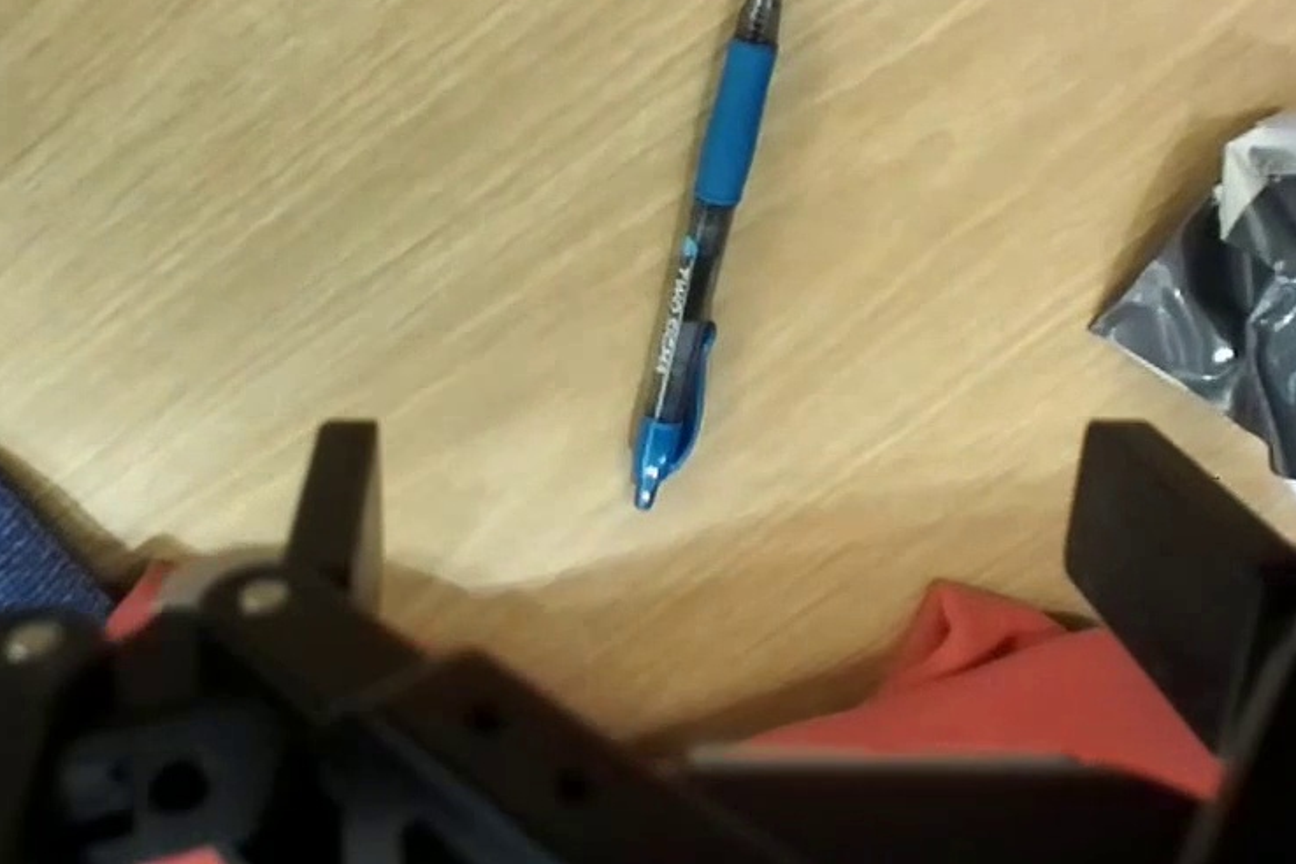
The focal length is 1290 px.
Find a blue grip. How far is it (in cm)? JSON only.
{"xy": [731, 136], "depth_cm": 28.5}
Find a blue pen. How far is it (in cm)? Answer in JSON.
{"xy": [669, 420], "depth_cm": 31.6}
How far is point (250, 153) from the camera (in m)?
0.298
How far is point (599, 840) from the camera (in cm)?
7.9
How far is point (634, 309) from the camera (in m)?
0.318
